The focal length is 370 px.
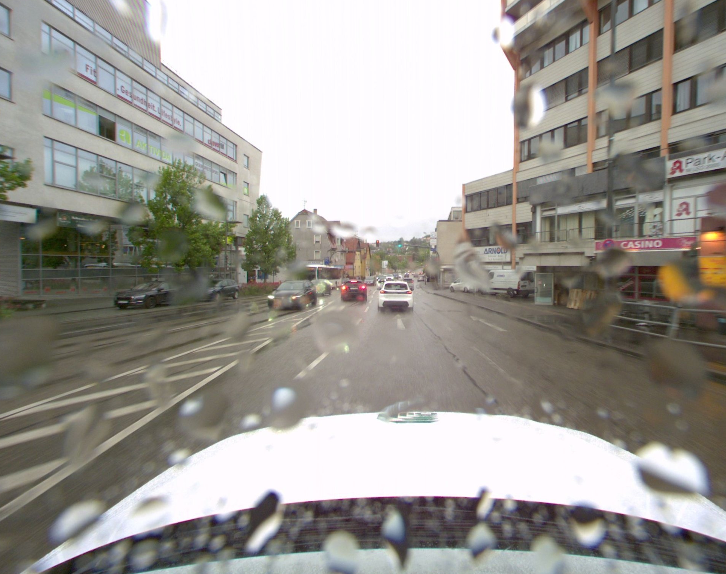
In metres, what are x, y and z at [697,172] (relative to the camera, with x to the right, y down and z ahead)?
(15.06, -5.05, 14.78)

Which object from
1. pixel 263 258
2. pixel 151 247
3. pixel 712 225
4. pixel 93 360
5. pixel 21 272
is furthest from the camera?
pixel 263 258

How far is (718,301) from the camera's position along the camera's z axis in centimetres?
888

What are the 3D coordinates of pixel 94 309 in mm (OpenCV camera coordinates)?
(-13680, 1085, 20760)

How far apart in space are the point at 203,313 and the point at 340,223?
49986 millimetres

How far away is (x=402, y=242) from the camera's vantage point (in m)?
53.2

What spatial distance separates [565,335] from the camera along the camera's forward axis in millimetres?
9792

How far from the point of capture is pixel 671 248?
14.7 meters

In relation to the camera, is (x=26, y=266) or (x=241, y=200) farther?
(x=241, y=200)

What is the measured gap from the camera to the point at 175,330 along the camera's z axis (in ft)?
39.5

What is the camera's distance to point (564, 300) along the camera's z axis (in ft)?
76.3

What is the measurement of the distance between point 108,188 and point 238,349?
28.3 m

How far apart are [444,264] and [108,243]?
43.4m

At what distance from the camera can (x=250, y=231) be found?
161 ft

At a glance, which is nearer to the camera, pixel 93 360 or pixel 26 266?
pixel 93 360

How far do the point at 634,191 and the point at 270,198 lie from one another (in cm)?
4048

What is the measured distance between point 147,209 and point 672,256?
3353 cm

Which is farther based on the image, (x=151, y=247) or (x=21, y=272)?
(x=151, y=247)

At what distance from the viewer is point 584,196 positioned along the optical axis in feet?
66.5

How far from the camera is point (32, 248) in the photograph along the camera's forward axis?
31254mm

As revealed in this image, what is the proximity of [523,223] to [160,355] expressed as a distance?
30896 millimetres

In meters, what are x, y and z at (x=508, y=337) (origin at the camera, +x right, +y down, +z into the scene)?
(3.91, 1.32, 9.50)

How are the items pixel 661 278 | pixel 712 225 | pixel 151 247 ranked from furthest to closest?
pixel 151 247 → pixel 661 278 → pixel 712 225
